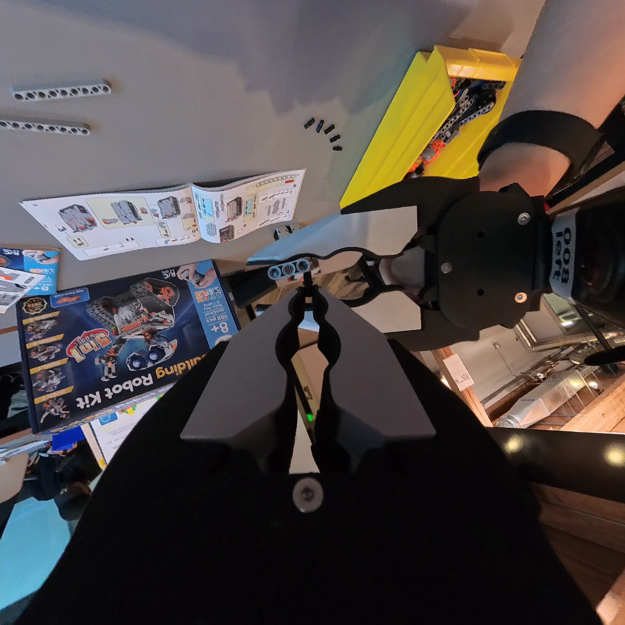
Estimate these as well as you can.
What's the z-distance of the surface at [141, 19] from the camera in mm? -> 212
Guess how far the surface at [3, 584] is from the lens. In mm, please. -> 2728
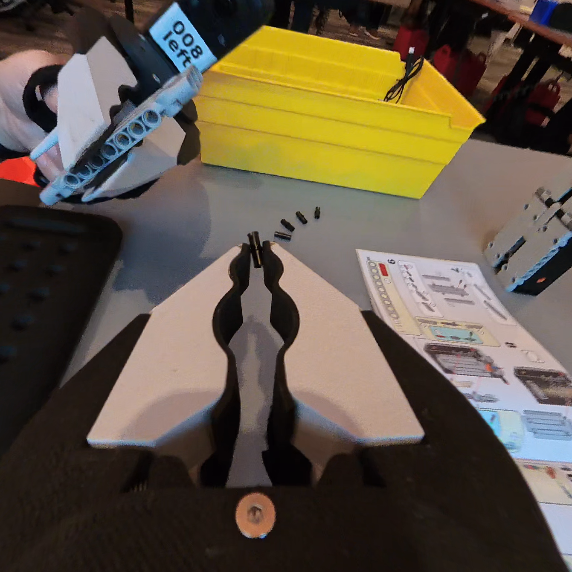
What's the z-distance of the surface at [448, 488] from the camera in mm? -> 60
Guess how far the surface at [192, 233] is from the lens. In mm, please. -> 302
